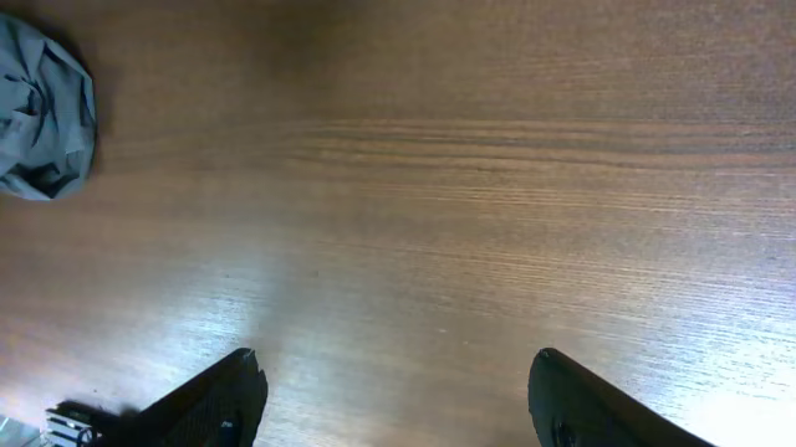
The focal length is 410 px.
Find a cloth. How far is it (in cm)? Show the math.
Location: (47, 116)
Opposite edges: (47, 39), (47, 199)
Size in the image = 199 - 39 = 160 px
True size ≈ 17.1 cm
Distance from the camera = focal length × true size / size in the image = 410 × 17.1 / 160 = 43.8 cm
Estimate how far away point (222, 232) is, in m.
0.404
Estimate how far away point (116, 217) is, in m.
0.460
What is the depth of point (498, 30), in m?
0.283
